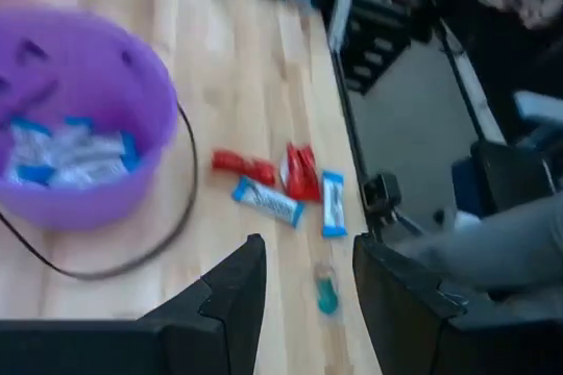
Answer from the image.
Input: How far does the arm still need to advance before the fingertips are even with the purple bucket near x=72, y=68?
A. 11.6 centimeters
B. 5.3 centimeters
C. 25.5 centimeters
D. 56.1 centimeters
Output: C
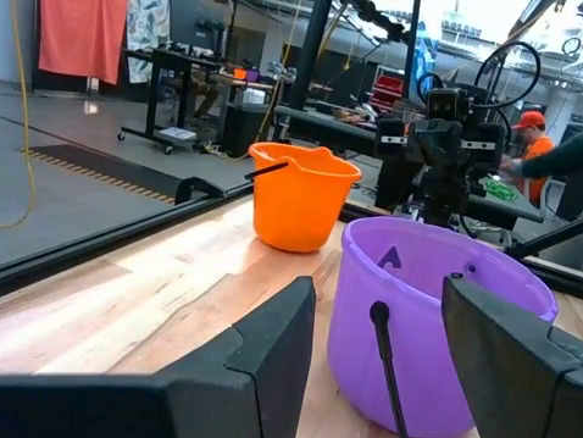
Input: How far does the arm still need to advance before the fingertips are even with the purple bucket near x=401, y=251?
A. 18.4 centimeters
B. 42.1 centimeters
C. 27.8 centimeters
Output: C
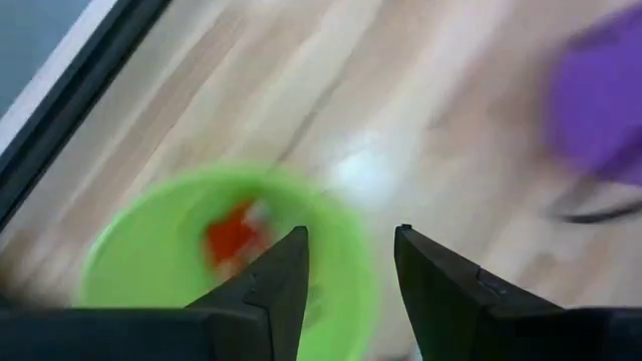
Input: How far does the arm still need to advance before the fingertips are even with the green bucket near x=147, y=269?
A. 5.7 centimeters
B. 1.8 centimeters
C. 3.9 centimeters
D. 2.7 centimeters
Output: A
